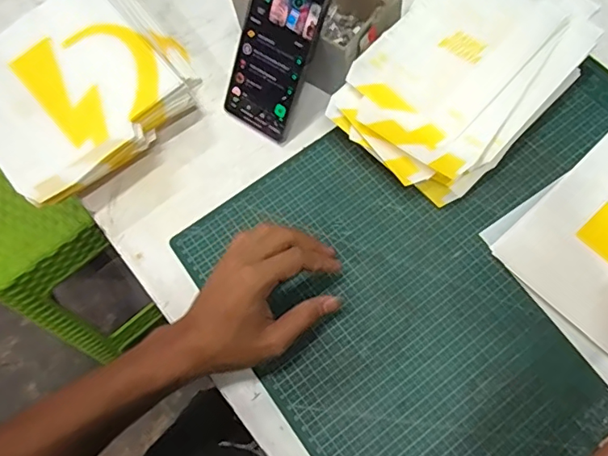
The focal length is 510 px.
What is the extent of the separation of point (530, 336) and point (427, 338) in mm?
84

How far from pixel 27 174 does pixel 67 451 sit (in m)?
0.243

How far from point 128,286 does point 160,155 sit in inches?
29.81

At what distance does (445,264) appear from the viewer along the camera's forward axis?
44.5cm

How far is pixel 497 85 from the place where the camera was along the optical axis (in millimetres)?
455

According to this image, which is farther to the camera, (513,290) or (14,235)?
(14,235)

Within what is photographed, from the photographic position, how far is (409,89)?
45.9 cm

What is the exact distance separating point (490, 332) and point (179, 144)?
13.76 inches

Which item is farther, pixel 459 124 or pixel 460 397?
pixel 459 124

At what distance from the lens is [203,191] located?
50.3cm

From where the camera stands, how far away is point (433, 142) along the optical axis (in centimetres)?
44.4

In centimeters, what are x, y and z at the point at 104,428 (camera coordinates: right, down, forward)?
(-15.0, 15.2, 39.6)

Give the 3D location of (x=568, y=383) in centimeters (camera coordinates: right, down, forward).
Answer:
(20.8, 12.2, 39.3)

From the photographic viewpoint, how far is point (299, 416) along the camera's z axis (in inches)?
16.19

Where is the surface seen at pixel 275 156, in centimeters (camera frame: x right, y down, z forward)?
(-2.7, -7.0, 50.8)

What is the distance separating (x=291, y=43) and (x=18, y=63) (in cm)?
27.4

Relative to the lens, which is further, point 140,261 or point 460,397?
point 140,261

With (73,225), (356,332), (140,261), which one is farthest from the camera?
(73,225)

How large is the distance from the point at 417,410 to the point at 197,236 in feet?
0.807

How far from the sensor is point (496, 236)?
1.471 ft

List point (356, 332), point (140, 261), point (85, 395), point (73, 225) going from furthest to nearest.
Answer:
point (73, 225), point (140, 261), point (356, 332), point (85, 395)

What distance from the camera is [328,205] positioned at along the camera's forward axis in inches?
18.93

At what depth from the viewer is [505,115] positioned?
0.448 m
